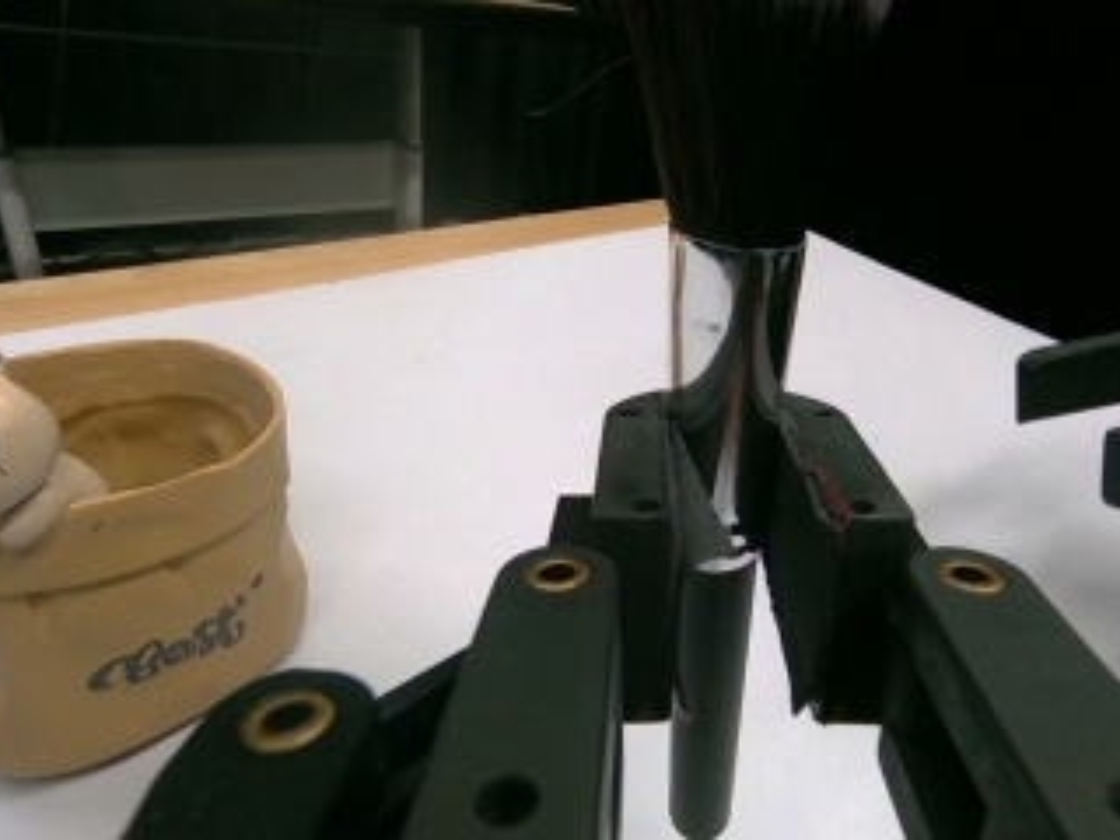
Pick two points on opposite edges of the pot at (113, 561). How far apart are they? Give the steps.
True span ≈ 10.0 cm
Edge pixels: (69, 348), (120, 757)
Span in the image = √((120 − 69)² + (757 − 348)²) = 412 px
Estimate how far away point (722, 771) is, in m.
0.11
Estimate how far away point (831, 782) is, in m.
0.21
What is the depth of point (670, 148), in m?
0.08
